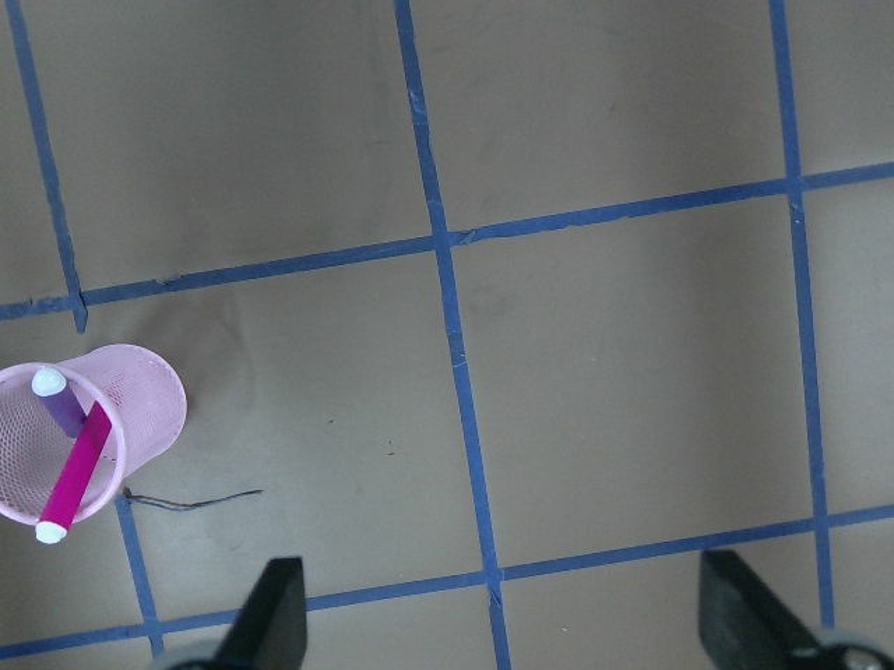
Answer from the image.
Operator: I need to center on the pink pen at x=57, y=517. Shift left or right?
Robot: From what I can see, left.
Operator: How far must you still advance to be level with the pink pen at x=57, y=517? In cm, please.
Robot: 16.2 cm.
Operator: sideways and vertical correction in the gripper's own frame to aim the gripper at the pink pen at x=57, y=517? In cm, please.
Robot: It's 21.1 cm to the left and 5.3 cm down.
